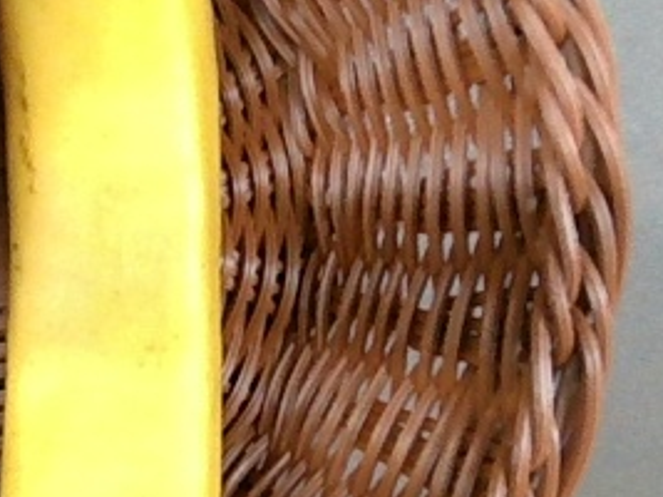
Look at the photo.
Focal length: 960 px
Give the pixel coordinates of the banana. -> (105, 299)
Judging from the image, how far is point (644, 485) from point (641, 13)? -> Around 11.9 centimeters
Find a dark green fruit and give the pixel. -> I don't see a dark green fruit.
